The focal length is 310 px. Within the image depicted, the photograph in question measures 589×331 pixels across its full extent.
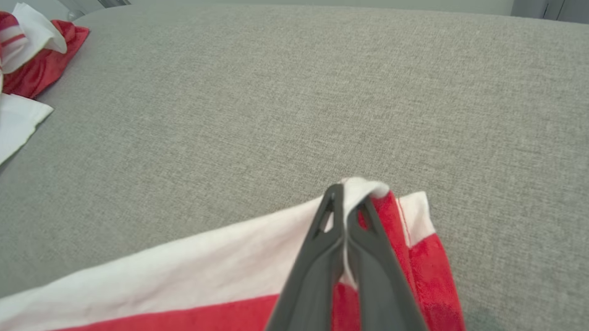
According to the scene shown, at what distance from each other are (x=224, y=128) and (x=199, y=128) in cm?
2.0

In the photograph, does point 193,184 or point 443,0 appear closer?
point 193,184

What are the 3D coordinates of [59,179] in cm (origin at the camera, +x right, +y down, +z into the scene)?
(-17.3, 1.0, 24.5)

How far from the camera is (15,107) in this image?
0.308 metres

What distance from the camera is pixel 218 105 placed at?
0.727ft

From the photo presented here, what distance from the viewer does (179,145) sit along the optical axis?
214 millimetres

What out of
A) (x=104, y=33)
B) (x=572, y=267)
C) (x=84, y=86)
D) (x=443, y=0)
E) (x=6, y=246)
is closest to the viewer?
(x=572, y=267)

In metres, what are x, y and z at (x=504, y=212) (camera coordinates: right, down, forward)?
(0.091, 0.021, 0.120)

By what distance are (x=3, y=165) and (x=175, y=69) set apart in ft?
0.579

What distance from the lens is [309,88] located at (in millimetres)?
200

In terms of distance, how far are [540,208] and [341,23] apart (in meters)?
0.183

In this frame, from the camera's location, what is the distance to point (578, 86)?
139 mm

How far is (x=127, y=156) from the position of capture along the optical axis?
228 millimetres

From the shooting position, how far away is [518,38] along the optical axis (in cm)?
16.9

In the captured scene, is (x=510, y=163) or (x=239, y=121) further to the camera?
(x=239, y=121)

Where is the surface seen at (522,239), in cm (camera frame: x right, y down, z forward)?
(9.3, 3.0, 11.3)

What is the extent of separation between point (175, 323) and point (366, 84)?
0.161m

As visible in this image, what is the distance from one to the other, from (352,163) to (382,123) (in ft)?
0.099

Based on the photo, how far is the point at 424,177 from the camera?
14.1cm

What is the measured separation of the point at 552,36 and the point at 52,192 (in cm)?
35.2

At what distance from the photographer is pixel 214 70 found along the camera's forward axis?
9.73 inches

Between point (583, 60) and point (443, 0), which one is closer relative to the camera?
point (583, 60)

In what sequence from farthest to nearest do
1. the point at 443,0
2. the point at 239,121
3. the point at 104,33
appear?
the point at 443,0 > the point at 104,33 > the point at 239,121
